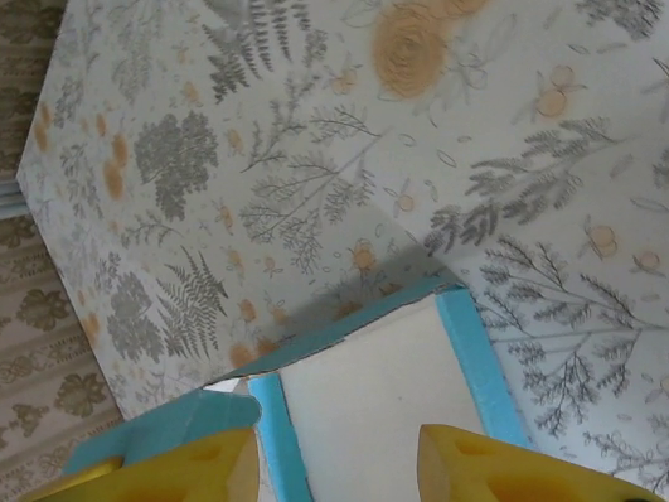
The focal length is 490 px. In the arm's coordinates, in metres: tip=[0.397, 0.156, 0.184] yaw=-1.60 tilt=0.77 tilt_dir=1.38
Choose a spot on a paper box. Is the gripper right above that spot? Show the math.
Paper box: at (347, 394)
Spot straight below the gripper: (607, 249)
Offset right in the picture ≈ -0.149 m
Offset up in the picture ≈ -0.136 m
Picture right, in the arm's axes = (cos(yaw), sin(yaw)) = (cos(-1.60), sin(-1.60)) = (-0.029, -1.000)
Picture up, in the arm's axes = (-sin(yaw), cos(yaw)) = (1.000, -0.029)
Move = offset right * picture right + offset up * picture up = -0.149 * (-0.029, -1.000) + (-0.136) * (1.000, -0.029) = (-0.132, 0.153) m
New position = tip + move = (0.397, 0.156) + (-0.132, 0.153) = (0.265, 0.309) m
Length of the move = sqrt((-0.132)^2 + 0.153^2) = 0.202 m
Lined up (within 0.02 m)? 0.202 >= 0.02, so no
